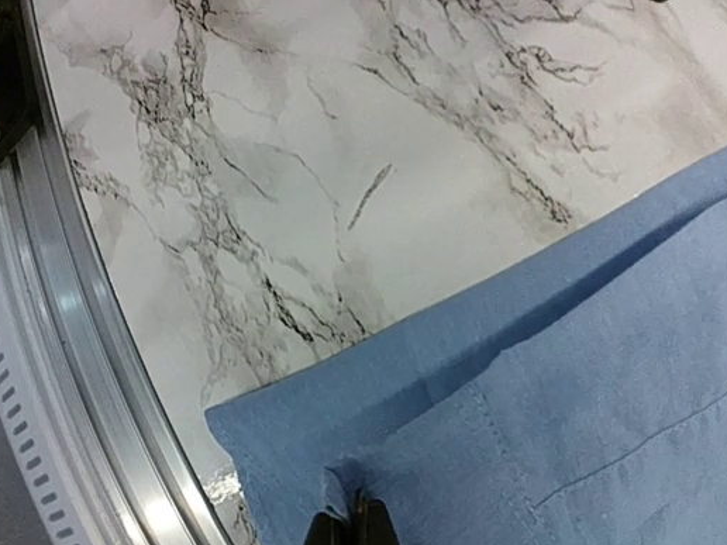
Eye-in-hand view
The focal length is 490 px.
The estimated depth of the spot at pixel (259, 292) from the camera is 18.4 centimetres.
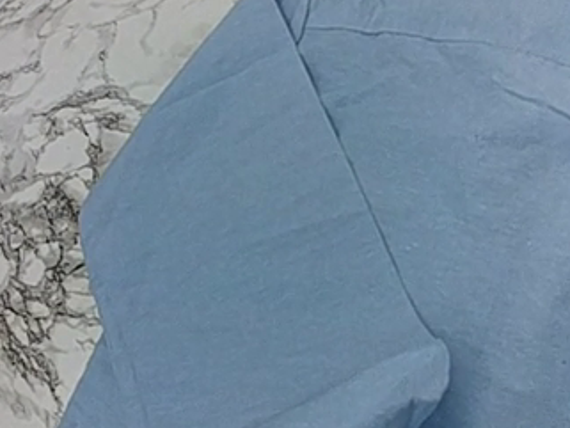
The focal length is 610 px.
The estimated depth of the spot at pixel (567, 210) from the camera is 27.1 centimetres.
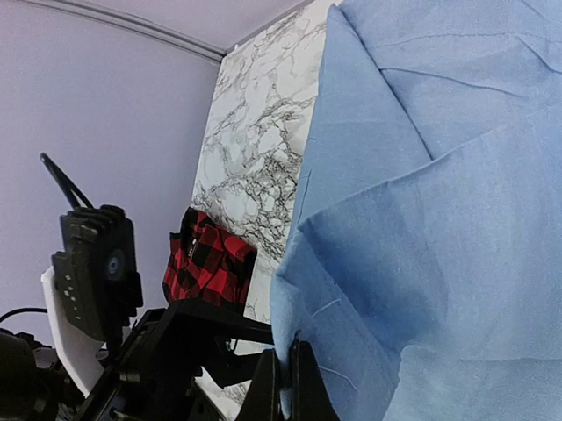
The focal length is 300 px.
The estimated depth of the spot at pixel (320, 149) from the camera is 33.2 centimetres.
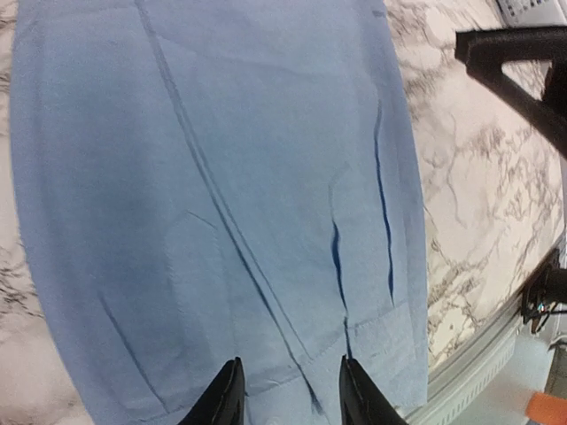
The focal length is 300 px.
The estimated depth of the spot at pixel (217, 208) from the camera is 15.8 centimetres.
